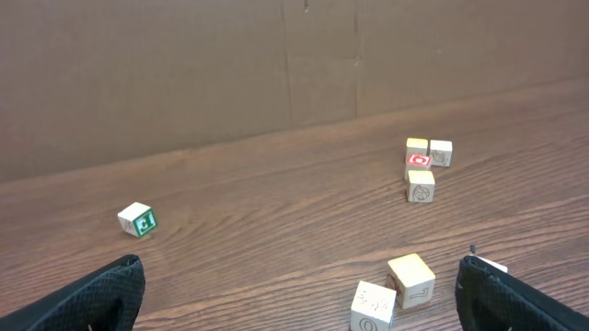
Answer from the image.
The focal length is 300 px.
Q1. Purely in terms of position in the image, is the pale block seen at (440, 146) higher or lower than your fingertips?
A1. higher

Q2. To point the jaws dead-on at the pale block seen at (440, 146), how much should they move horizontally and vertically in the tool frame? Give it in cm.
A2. right 21.8, down 9.9

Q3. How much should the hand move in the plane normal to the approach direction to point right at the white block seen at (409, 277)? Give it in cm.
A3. right 9.9, down 12.5

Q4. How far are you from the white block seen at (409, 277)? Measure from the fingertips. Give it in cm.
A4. 19.7

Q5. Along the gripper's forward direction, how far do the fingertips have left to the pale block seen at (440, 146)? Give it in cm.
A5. 34.6

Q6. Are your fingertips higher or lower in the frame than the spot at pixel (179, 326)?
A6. higher

